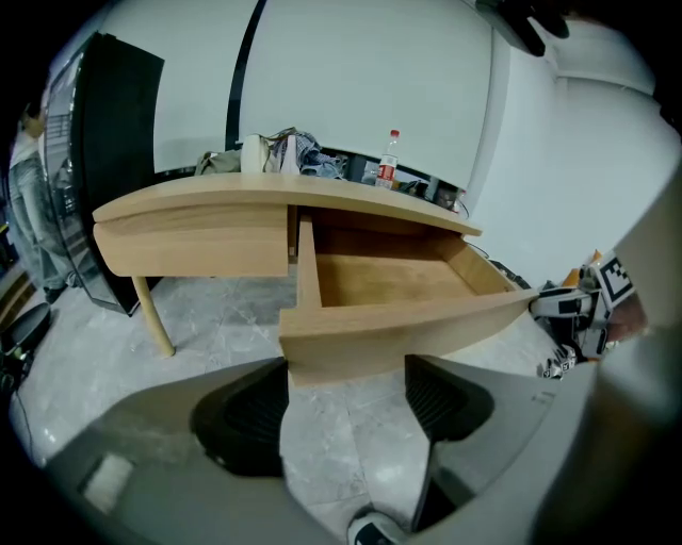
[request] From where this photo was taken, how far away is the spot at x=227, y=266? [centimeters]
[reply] 20.1
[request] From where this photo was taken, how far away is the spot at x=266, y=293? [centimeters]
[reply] 59.1
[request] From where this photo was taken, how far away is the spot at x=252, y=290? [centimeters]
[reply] 59.0
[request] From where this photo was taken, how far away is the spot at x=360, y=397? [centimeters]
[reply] 36.6
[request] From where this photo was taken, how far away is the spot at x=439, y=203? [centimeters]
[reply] 108.8
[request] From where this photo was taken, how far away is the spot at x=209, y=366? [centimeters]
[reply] 32.9
